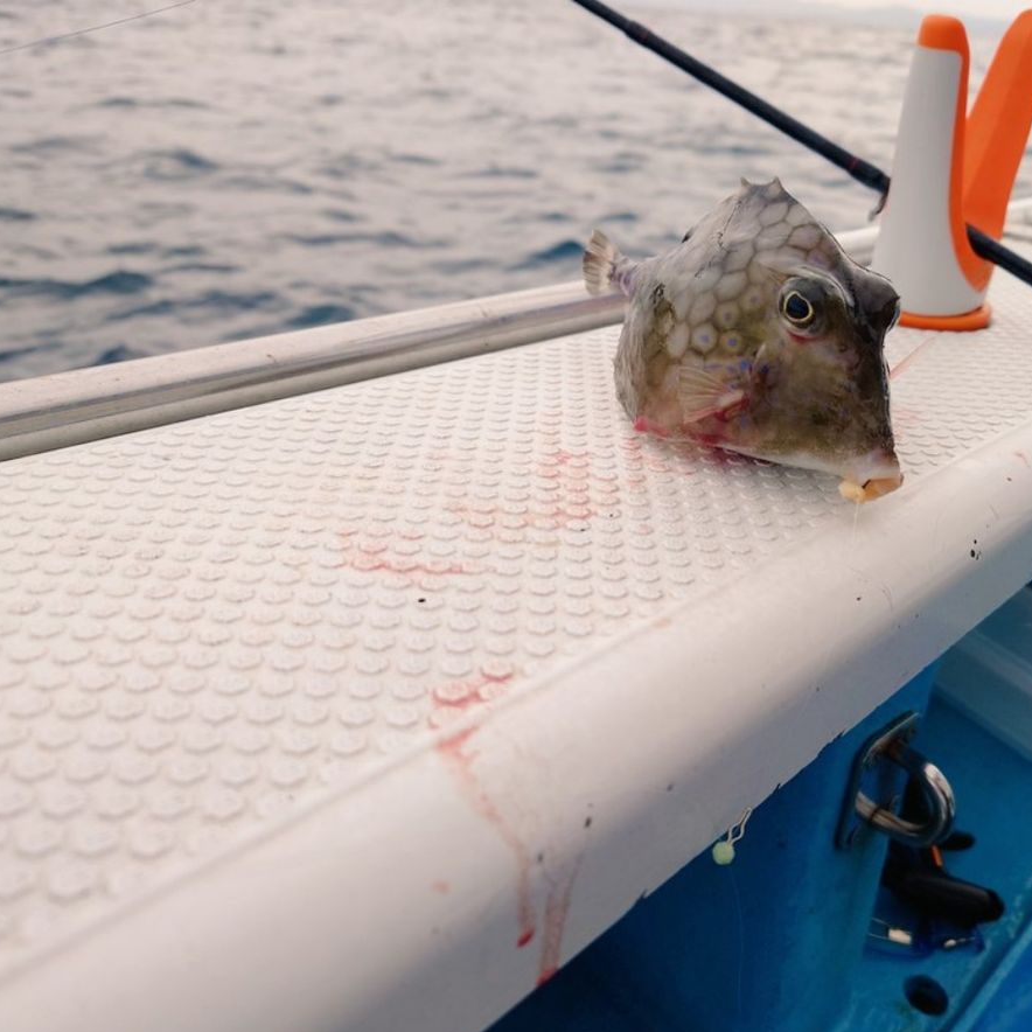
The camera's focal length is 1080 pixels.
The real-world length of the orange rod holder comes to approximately 23 cm.
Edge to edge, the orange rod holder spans 8 cm.
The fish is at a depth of 51 cm.
